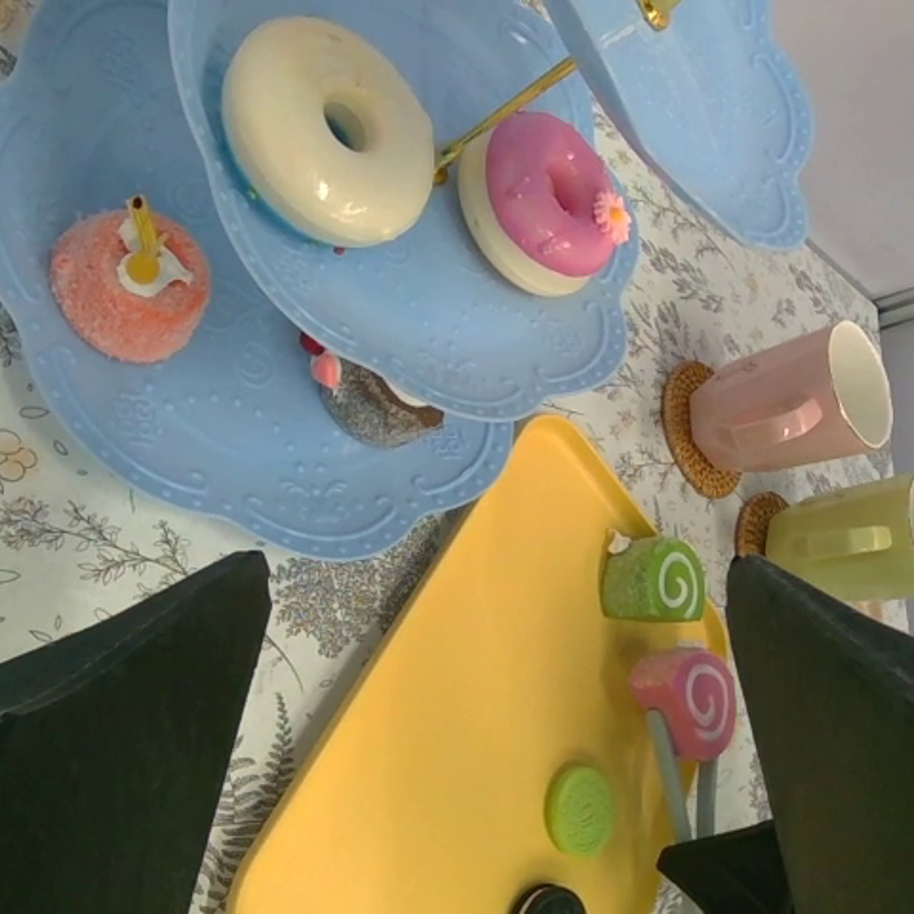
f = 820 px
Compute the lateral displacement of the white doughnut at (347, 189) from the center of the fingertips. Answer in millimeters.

43 mm left.

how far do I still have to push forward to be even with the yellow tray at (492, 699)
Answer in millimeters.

About 87 mm.

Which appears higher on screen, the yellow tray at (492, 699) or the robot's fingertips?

The robot's fingertips.

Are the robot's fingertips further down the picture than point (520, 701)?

No.

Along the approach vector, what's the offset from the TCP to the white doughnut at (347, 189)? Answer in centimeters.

About 12.2 cm.

